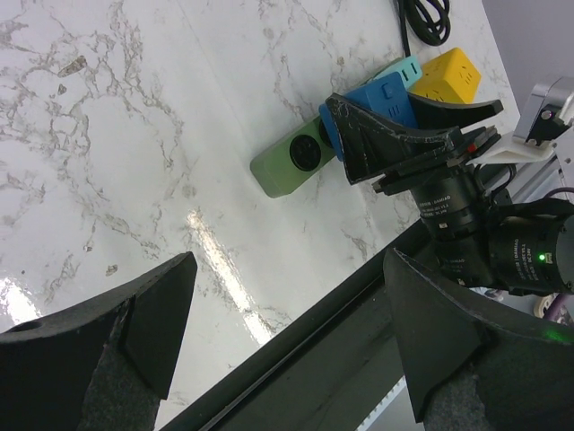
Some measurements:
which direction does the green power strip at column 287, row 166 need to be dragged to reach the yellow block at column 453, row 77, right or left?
right

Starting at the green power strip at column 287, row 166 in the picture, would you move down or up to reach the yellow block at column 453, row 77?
up

